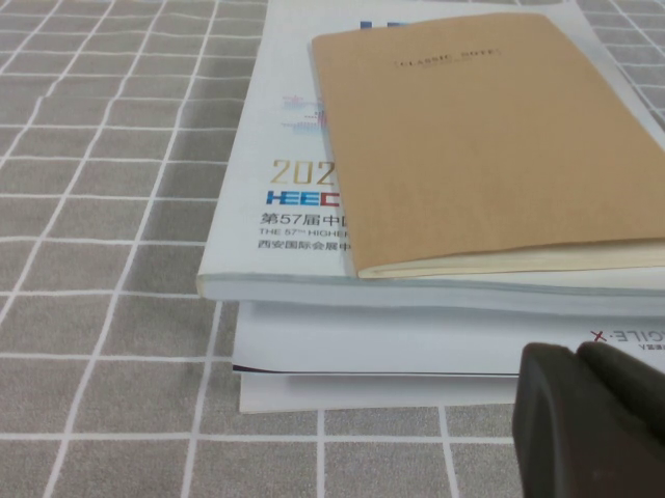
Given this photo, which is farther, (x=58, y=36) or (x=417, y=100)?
(x=58, y=36)

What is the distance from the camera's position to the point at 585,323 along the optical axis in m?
0.263

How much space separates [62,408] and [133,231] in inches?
4.39

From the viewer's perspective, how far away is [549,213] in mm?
263

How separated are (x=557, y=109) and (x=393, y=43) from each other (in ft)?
0.395

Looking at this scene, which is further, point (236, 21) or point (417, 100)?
point (236, 21)

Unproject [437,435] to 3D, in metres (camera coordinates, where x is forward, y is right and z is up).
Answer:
(0.247, 0.040, -0.070)

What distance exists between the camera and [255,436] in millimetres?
244

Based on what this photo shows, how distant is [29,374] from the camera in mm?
266

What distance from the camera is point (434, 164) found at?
11.55 inches

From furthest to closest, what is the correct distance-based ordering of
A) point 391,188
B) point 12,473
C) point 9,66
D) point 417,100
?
point 9,66 > point 417,100 > point 391,188 > point 12,473

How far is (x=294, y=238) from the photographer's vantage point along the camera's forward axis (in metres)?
0.258

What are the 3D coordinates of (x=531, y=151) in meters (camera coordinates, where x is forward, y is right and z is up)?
(0.300, 0.093, 0.049)

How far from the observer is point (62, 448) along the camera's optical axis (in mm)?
239

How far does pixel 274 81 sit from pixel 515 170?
15.7 centimetres

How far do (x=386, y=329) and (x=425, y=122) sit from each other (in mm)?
120

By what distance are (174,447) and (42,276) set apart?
0.126 meters

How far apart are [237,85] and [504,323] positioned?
29.1cm

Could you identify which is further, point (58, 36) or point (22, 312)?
point (58, 36)

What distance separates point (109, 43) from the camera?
0.519m

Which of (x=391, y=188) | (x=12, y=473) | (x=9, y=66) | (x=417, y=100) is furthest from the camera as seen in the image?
(x=9, y=66)

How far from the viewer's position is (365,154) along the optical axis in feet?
0.989

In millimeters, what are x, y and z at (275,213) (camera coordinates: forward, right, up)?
(271, -25, 18)
